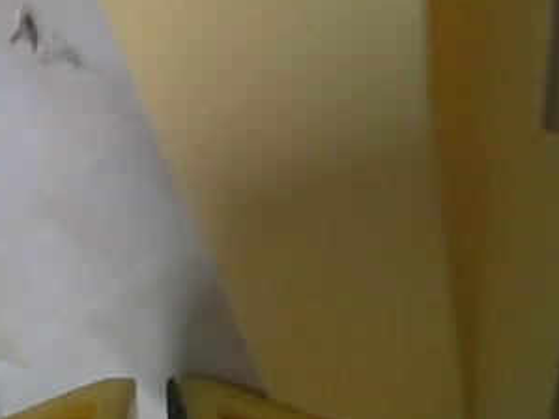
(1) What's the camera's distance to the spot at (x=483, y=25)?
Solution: ~56 mm
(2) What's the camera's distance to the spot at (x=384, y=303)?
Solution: ~71 mm
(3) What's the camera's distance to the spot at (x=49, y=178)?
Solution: ~98 mm
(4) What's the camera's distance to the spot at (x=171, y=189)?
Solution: ~84 mm
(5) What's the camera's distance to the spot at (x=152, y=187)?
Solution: ~86 mm
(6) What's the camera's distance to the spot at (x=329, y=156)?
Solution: ~68 mm
